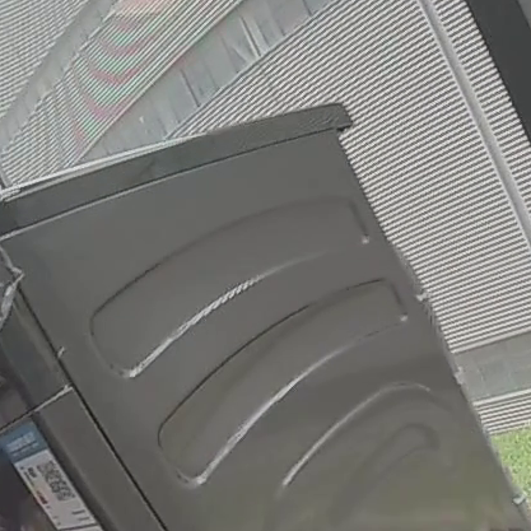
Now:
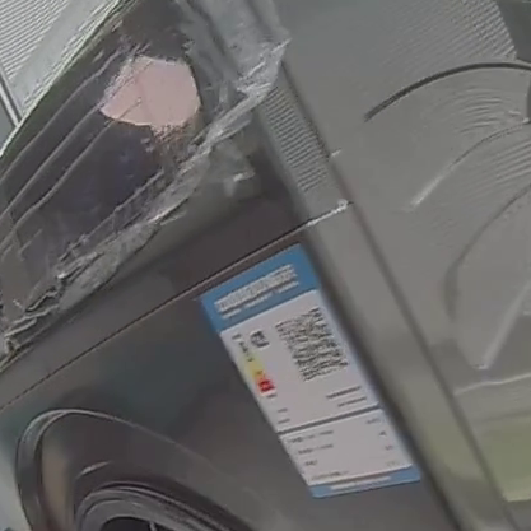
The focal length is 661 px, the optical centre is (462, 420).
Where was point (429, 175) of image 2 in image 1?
[157, 341]
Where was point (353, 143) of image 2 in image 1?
[79, 337]
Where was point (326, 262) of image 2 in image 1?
[50, 432]
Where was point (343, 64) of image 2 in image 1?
[76, 273]
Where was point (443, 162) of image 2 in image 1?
[175, 325]
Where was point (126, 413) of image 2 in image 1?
out of view
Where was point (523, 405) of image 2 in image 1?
[240, 509]
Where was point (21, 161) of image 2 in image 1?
out of view
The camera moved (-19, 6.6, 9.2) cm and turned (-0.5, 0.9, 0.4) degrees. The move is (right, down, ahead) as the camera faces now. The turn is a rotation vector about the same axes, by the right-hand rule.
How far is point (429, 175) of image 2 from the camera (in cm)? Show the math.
Match in image 1: (157, 341)
Lens distortion: too large to triangulate
Depth ~ 31.1 cm
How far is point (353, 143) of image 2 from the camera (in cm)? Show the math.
Match in image 1: (79, 337)
Lens distortion: too large to triangulate
Depth ~ 26.5 cm
